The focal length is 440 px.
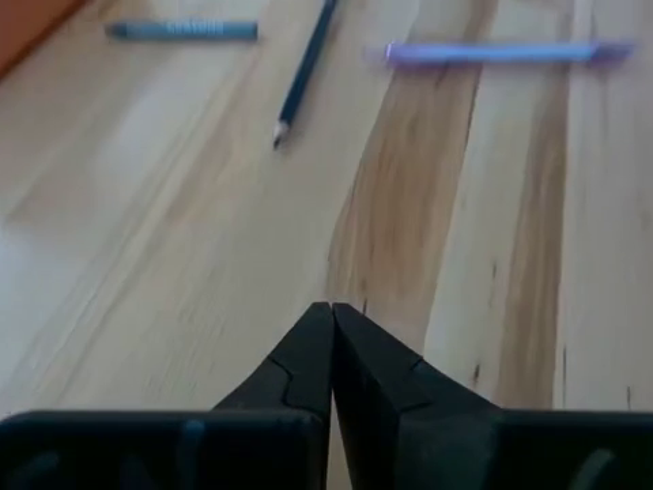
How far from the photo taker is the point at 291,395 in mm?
61

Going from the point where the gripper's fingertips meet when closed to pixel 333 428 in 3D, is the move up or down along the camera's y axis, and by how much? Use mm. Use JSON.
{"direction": "down", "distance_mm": 38}

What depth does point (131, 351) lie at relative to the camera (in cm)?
14.9

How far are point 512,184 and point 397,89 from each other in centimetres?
7.6

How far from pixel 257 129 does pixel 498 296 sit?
0.422 feet

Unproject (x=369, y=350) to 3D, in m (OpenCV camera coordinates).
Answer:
(0.007, 0.018, 0.077)

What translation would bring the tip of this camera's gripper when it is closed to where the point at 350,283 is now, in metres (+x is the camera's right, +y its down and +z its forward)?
(0.006, -0.005, 0.058)

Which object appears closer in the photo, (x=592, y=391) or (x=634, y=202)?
(x=592, y=391)

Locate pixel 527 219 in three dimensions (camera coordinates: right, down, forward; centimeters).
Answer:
(8.2, -1.0, 18.7)

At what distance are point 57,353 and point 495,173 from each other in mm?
190

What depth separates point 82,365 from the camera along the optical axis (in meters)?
0.145

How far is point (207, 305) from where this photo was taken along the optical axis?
160 millimetres

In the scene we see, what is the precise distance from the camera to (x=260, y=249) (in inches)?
6.84

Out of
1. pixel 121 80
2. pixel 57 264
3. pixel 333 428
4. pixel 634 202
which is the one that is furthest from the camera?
pixel 121 80

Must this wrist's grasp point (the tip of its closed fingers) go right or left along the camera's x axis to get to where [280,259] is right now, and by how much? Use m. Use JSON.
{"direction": "left", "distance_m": 0.021}

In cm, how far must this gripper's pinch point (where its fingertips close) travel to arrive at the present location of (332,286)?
5.7

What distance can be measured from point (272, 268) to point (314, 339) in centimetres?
9.0

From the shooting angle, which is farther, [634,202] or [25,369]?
[634,202]

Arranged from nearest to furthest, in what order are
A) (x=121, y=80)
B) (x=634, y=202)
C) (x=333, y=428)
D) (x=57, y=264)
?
1. (x=333, y=428)
2. (x=57, y=264)
3. (x=634, y=202)
4. (x=121, y=80)

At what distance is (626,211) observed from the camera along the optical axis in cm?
19.1

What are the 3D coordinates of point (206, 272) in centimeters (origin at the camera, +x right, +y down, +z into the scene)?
(-4.7, 1.1, 16.7)

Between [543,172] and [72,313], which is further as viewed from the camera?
[543,172]

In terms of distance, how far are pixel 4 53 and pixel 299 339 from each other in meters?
0.244

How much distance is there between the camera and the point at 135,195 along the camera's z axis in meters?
0.185

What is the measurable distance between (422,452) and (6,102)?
0.257 metres

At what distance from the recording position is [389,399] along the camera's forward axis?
6.2cm

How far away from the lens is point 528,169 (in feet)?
0.663
